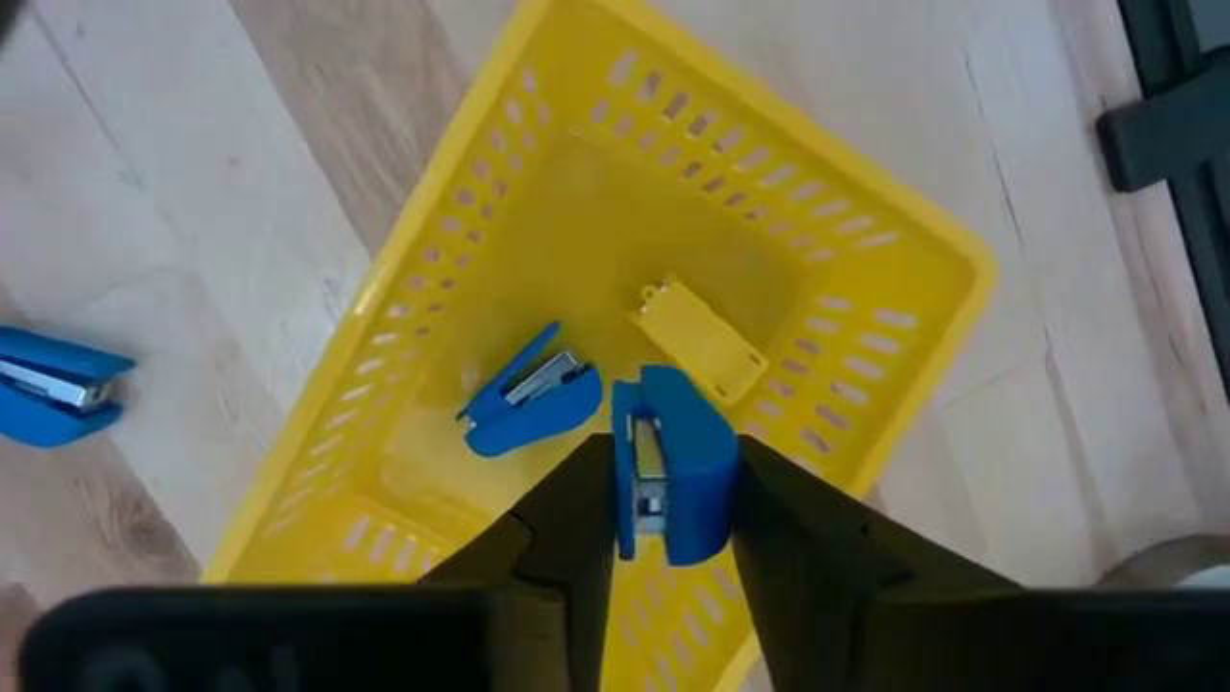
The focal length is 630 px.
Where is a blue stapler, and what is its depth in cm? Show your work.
Location: (58, 375)
Edges: (40, 446), (68, 342)
Apparent size = sqrt((68 - 40)^2 + (446 - 342)^2) = 108 px
Actual size ≈ 2.7 cm
Distance = focal length * actual size / apparent size = 630 * 2.7 / 108 = 15.8 cm
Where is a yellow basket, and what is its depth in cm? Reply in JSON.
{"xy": [629, 172], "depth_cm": 17.4}
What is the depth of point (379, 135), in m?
0.167
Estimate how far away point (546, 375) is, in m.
0.167
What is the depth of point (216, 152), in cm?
16.2
